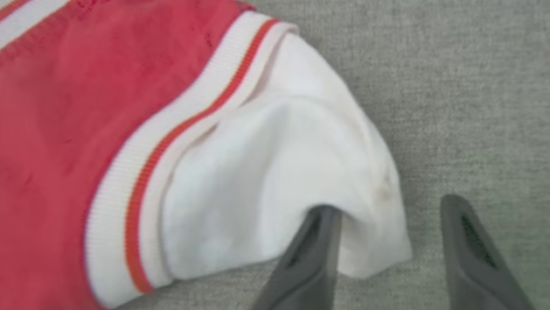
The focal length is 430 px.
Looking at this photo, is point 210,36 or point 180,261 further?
point 210,36

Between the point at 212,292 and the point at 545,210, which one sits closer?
the point at 545,210

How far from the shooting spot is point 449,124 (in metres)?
0.117

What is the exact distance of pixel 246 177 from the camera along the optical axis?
114 mm

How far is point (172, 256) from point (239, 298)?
25 mm

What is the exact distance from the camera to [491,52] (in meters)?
0.118

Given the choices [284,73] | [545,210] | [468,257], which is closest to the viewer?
[468,257]

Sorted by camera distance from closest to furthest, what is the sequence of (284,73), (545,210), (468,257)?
1. (468,257)
2. (545,210)
3. (284,73)

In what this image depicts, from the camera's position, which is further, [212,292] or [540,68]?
[212,292]

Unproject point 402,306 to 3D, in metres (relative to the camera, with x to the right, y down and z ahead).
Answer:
(0.034, 0.041, 0.111)

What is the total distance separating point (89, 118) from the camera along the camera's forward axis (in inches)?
5.62

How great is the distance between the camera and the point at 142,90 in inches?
5.58

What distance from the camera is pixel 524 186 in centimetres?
10.6

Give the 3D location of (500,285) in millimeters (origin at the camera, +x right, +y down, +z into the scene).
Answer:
(41, 24, 70)

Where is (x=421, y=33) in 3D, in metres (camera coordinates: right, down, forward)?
(0.044, -0.038, 0.127)

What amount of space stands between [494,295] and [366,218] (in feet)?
0.124

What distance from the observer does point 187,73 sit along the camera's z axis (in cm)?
13.9

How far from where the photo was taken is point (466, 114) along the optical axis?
116 millimetres

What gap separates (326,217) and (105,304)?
0.231 ft

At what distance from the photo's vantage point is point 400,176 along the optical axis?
11.8cm

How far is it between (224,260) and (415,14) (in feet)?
0.304

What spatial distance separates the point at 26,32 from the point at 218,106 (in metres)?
0.072
